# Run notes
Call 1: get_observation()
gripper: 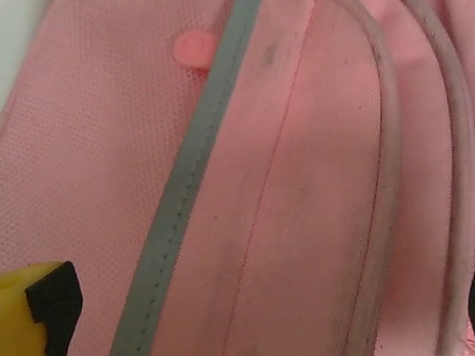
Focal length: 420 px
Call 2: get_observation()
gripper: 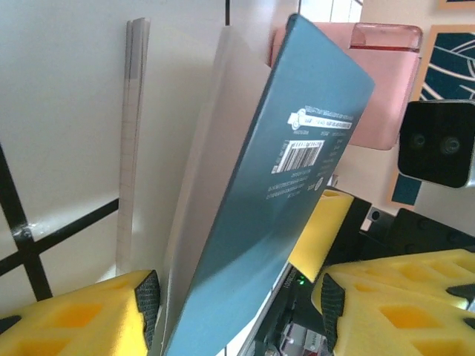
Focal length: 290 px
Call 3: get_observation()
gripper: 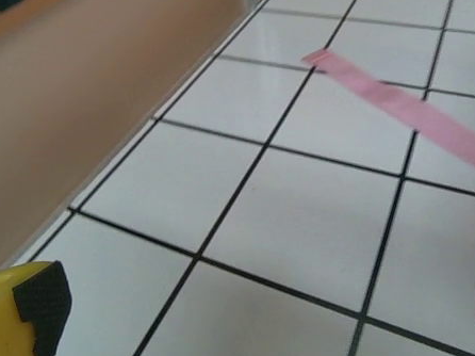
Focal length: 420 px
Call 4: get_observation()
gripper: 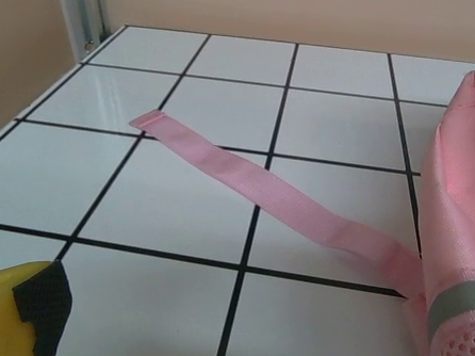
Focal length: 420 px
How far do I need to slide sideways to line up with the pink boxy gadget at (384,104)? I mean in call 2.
right by 3in
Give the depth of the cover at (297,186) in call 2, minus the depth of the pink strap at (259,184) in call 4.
-7in
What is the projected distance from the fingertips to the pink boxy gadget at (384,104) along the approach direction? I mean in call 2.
3in
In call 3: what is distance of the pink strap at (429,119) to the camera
12in
